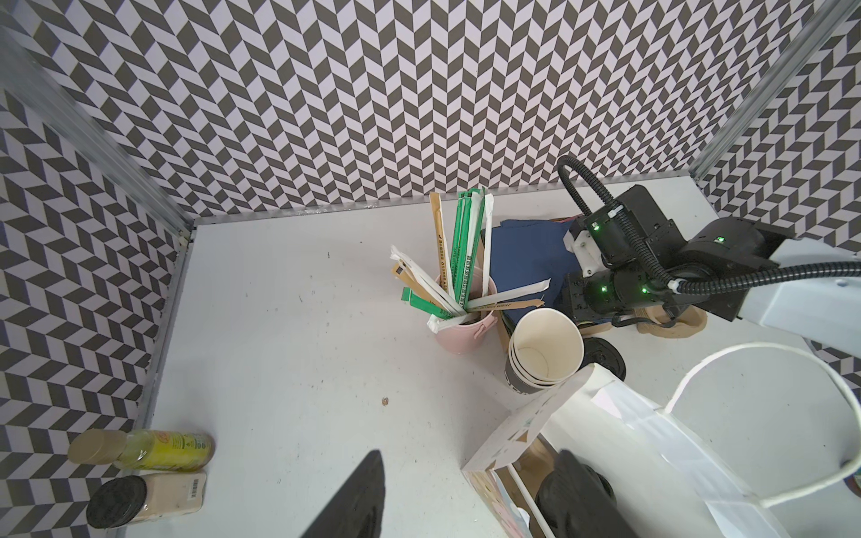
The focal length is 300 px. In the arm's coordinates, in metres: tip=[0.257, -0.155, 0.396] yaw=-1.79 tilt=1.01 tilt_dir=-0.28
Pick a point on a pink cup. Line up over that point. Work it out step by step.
Pink cup: at (458, 339)
Spot straight below the gripper: (429, 476)
Offset right in the image ≈ 0.037 m
Offset up in the image ≈ 0.166 m
Image right, in the arm's axes = (cos(yaw), sin(yaw)) = (cos(-1.79), sin(-1.79)) = (-0.217, -0.976)
Image up, in the arm's axes = (-sin(yaw), cos(yaw)) = (0.976, -0.217)
Move = offset right × image right + offset up × image up = 0.037 × (-0.217, -0.976) + 0.166 × (0.976, -0.217) = (0.154, -0.072) m
New position = tip + move = (0.257, -0.155) + (0.154, -0.072) = (0.411, -0.227) m
Distance to move = √(0.154² + (-0.072)²) = 0.170 m
Already lined up (within 0.02 m)? 0.170 ≥ 0.02, so no
